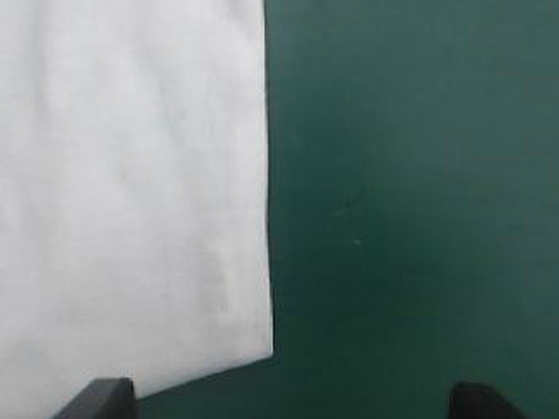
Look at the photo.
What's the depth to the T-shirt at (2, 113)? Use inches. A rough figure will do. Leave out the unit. 8
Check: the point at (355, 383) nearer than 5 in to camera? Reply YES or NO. NO
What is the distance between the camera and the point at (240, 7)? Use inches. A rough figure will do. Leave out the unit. 8
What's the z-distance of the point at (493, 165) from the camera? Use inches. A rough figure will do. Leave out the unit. 8
